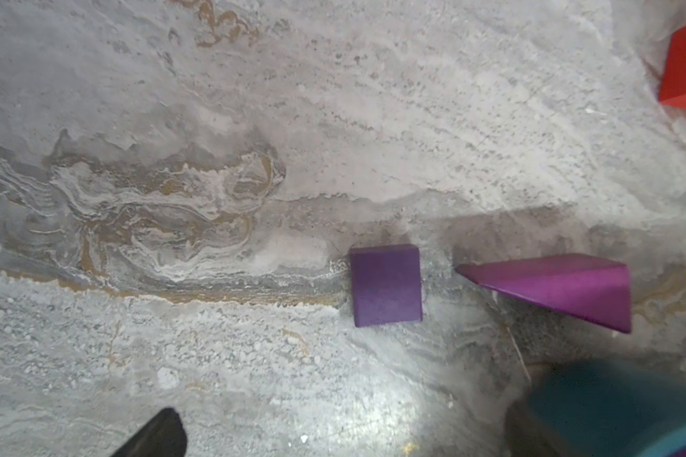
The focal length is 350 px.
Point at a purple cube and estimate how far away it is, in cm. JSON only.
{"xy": [387, 284], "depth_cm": 14.4}
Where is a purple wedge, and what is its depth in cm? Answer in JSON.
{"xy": [565, 287], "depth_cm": 13.1}
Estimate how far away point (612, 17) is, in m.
0.15
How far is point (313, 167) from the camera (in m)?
0.15
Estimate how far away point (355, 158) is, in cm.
15.5
